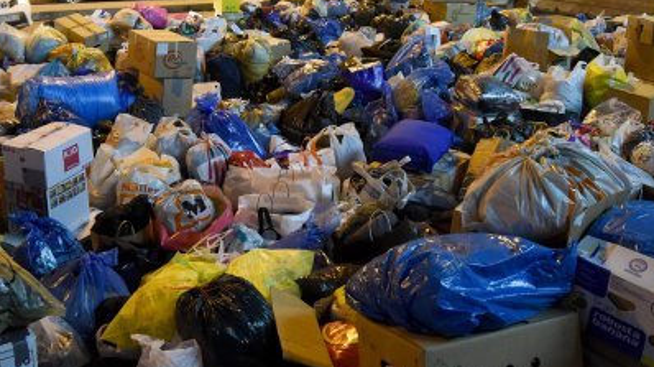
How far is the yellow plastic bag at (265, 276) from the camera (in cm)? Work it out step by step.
Edges: (225, 270), (312, 270)
True size ≈ 38.2 cm
Size in the image = 312 - 225 = 87 px
Focal length ≈ 730 px
Distance from the camera = focal length × true size / size in the image = 730 × 38.2 / 87 = 320.5 cm
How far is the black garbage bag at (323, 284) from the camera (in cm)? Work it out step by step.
Edges: (300, 296), (358, 266)
True size ≈ 28.5 cm
Size in the image = √((358 - 300)² + (296 - 266)²) = 65 px
Distance from the camera = focal length × true size / size in the image = 730 × 28.5 / 65 = 320.1 cm
